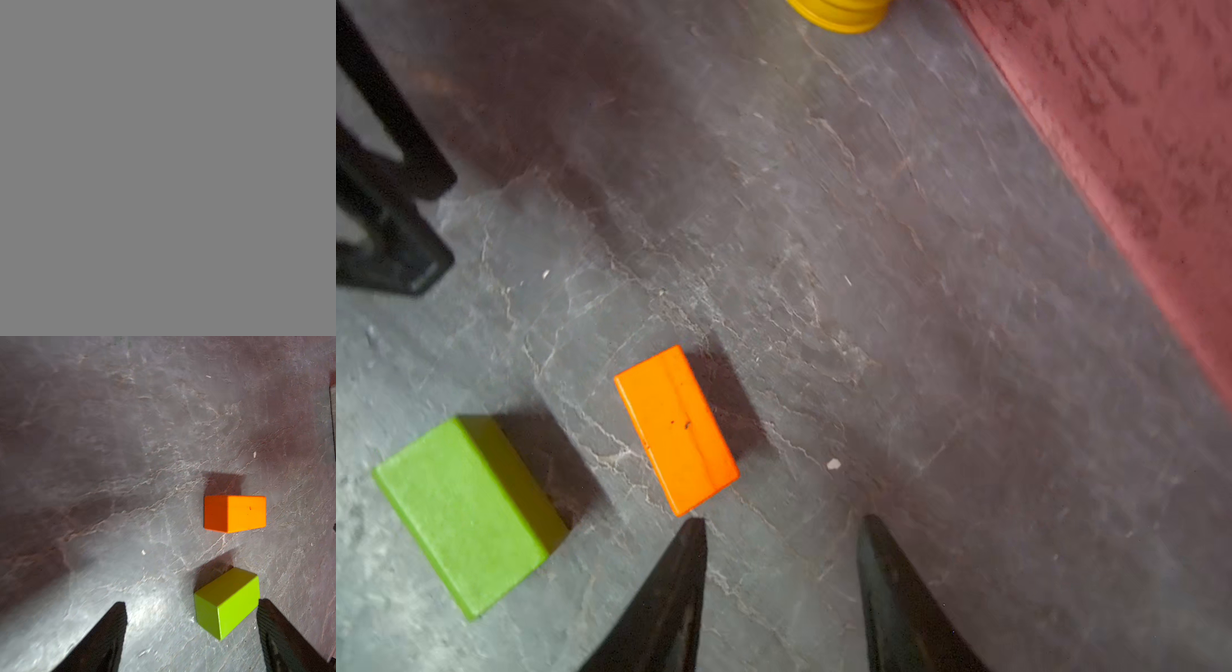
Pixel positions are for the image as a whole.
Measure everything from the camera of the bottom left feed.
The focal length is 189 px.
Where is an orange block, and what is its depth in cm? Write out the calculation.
Position in the image: (235, 513)
Endpoints: (234, 532), (235, 495)
Size in pixels = √((235 - 234)² + (532 - 495)²) = 37 px
True size ≈ 3.0 cm
Depth = focal length · true size / size in pixels = 189 · 3.0 / 37 = 15.3 cm
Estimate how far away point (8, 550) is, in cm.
9.4
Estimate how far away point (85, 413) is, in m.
0.114
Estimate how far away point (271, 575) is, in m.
0.262
